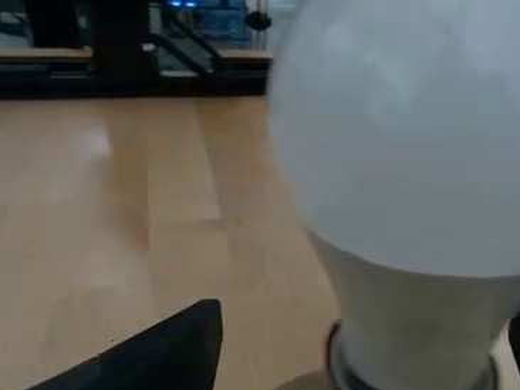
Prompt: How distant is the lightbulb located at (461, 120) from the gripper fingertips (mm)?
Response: 62 millimetres

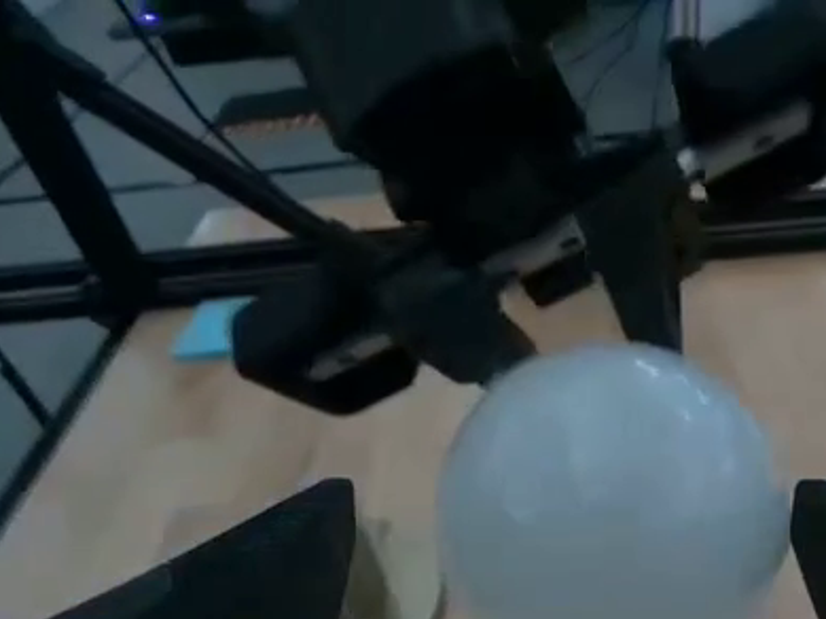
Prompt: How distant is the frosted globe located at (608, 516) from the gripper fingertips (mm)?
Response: 11 millimetres

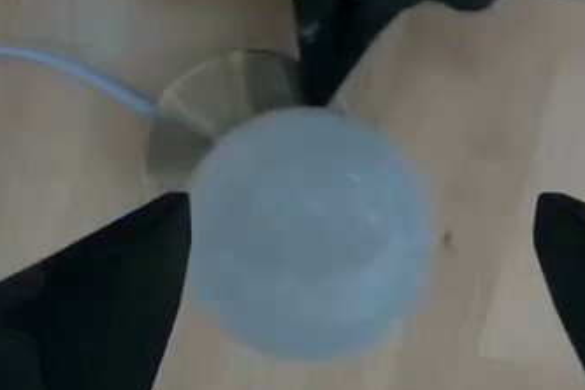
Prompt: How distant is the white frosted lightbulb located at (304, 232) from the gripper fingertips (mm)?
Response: 26 millimetres

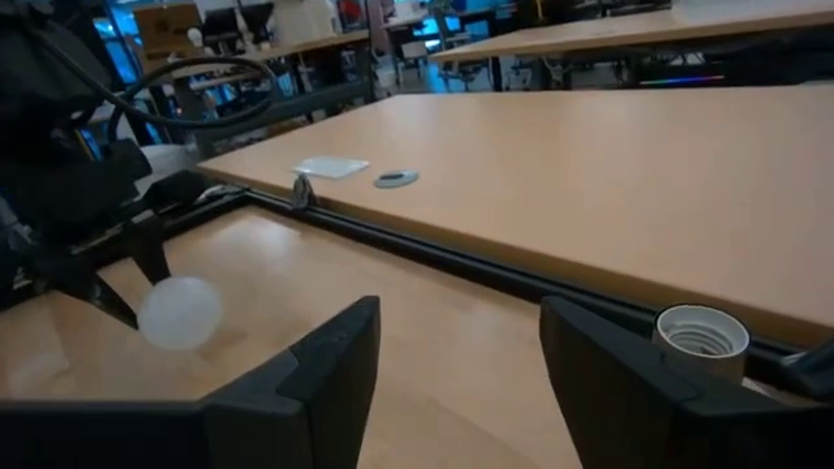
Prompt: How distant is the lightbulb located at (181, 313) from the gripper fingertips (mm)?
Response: 302 millimetres

